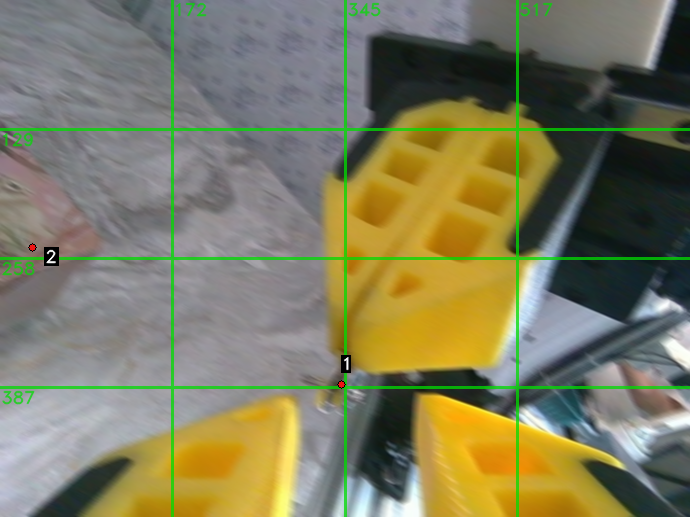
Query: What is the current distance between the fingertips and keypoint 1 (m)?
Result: 0.010 metres
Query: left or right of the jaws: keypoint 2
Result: Left
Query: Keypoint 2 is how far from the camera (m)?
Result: 0.242 metres
